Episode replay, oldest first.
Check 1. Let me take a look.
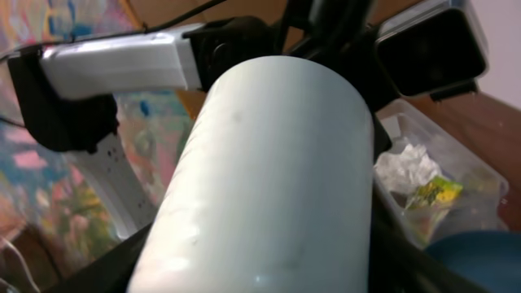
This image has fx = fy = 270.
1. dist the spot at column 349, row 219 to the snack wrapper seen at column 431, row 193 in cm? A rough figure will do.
About 46 centimeters.
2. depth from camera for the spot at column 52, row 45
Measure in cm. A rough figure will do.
About 29 centimeters.
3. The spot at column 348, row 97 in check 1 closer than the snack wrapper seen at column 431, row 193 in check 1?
Yes.
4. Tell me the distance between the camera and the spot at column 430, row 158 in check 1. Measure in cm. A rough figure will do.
About 51 centimeters.
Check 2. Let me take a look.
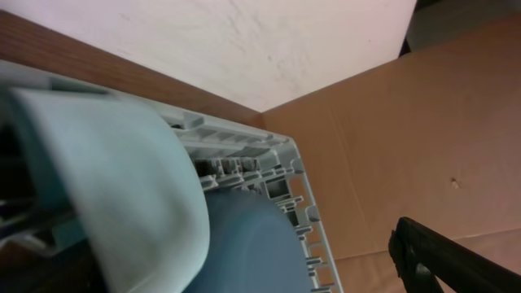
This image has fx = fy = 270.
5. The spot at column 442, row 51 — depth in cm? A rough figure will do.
About 55 centimeters.
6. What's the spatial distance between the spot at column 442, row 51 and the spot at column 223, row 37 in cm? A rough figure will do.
About 49 centimeters.
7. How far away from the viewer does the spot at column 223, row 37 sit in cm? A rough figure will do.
About 33 centimeters.
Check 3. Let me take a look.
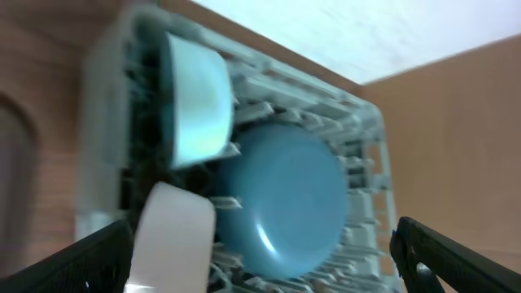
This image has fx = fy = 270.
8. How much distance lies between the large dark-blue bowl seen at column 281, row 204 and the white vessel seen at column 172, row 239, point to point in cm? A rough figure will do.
About 14 centimeters.
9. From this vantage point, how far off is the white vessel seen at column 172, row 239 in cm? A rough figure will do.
About 18 centimeters.
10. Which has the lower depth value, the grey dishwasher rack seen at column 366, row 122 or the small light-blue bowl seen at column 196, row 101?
The small light-blue bowl.
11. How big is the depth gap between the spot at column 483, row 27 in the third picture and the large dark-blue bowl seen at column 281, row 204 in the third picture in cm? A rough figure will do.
About 18 centimeters.
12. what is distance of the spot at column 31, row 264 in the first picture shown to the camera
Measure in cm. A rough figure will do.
About 143 centimeters.
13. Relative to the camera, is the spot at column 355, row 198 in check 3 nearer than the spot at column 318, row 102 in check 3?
No.
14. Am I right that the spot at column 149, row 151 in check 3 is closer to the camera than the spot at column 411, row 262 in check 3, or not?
No.
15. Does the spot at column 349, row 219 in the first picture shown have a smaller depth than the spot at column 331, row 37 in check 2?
Yes.
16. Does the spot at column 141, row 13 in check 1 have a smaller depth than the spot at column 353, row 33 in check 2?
No.
